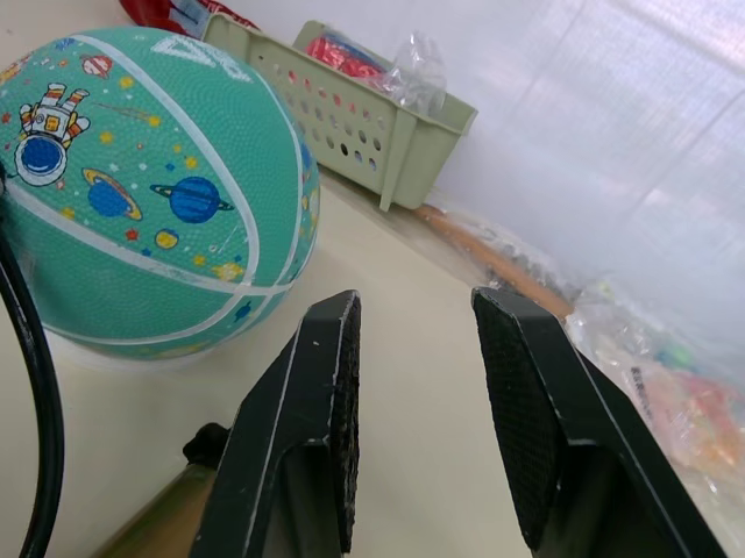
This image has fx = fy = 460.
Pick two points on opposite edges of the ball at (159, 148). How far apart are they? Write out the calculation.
Physical size ≈ 15.3 cm
Edge pixels: (159, 30), (159, 357)
Size in the image = 357 − 30 = 327 px
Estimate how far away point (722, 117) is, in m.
0.564
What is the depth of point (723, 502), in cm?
35.9
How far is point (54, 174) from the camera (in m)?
0.169
